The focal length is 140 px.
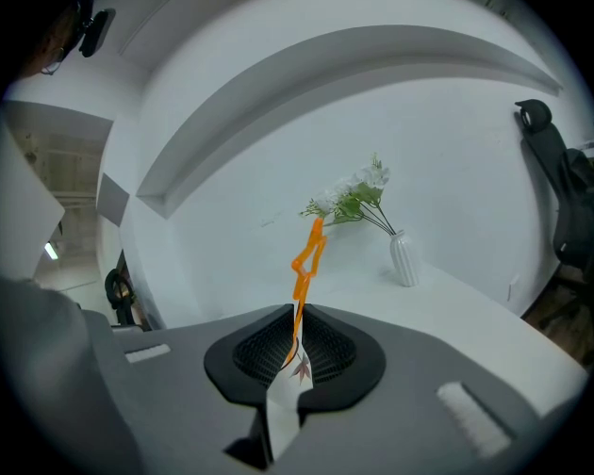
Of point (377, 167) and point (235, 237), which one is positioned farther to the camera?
point (235, 237)

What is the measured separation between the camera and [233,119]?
442mm

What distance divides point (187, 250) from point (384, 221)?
31.92 inches

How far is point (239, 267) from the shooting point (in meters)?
0.515

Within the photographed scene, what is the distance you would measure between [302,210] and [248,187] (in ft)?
0.701

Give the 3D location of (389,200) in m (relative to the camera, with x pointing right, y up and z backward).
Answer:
(0.263, 0.105, -0.354)

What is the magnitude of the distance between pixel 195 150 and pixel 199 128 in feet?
0.413

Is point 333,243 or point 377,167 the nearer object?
point 377,167

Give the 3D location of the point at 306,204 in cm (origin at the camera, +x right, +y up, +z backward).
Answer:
(3.0, 9.8, -42.1)

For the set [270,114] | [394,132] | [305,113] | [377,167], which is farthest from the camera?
[270,114]

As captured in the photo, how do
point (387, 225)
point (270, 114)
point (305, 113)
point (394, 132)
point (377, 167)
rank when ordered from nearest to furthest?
point (377, 167) < point (387, 225) < point (394, 132) < point (305, 113) < point (270, 114)

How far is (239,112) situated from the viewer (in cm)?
42.2

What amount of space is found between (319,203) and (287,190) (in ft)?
0.620

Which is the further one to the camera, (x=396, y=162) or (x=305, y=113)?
(x=305, y=113)

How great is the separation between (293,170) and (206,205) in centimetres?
39.3

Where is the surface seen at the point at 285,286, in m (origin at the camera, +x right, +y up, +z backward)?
(-0.040, -0.169, -0.470)

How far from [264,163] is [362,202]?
0.347 m

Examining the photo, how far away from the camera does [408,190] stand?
33.5 cm

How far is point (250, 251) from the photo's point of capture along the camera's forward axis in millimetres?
493

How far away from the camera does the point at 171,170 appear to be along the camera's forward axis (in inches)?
20.18

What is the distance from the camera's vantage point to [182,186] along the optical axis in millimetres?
574

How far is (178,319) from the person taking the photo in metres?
0.508

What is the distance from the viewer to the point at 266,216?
1.515 feet
